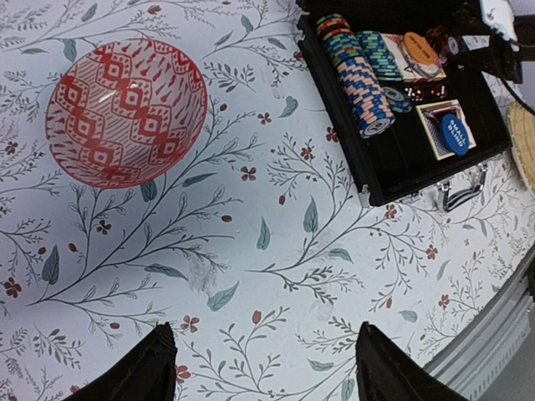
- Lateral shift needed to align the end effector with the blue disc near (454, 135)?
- About 20.7 cm right, I think.
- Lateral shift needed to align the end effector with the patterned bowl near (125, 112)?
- About 11.7 cm left, I think.
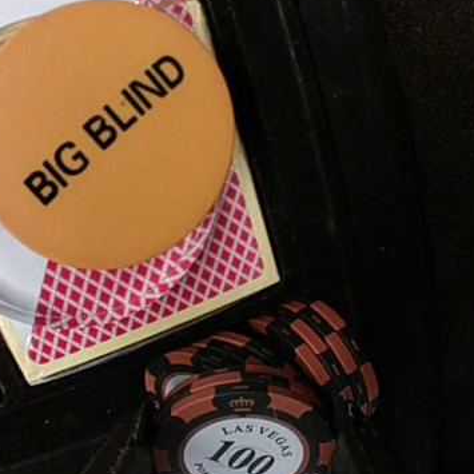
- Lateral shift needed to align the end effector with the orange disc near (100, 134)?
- About 2.5 cm left, I think.
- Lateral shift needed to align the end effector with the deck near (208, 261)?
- About 0.8 cm left, I think.
